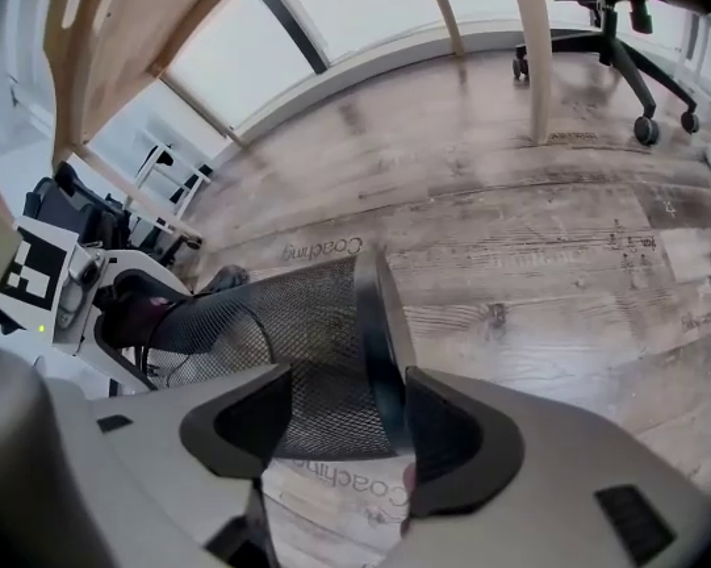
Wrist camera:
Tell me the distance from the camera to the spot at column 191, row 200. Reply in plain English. The camera is 46.8 inches from the spot at column 191, row 200.
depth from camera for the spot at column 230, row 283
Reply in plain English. It's roughly 16.7 inches from the lens.
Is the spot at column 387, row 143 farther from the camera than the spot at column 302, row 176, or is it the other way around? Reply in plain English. The spot at column 302, row 176 is the farther one.
